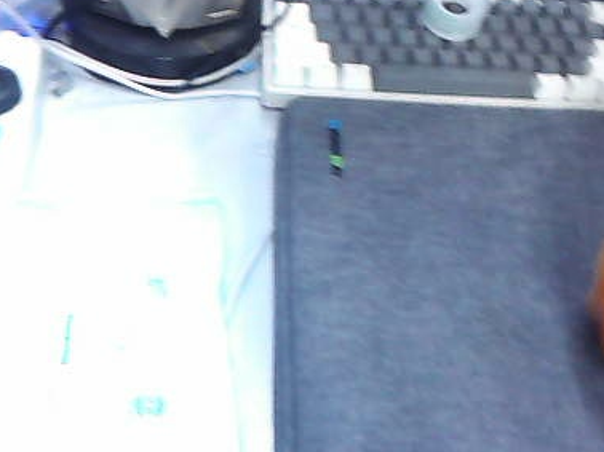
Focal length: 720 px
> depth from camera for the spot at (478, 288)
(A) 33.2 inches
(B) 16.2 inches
(B) 16.2 inches
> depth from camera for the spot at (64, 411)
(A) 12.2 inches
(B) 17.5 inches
(A) 12.2 inches
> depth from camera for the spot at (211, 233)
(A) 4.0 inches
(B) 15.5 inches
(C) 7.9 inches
(B) 15.5 inches
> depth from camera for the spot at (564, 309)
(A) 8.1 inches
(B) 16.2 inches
(B) 16.2 inches
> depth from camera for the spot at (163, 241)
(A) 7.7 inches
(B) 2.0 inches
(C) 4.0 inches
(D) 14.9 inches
(D) 14.9 inches
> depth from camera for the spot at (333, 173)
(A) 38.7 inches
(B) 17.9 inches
(B) 17.9 inches
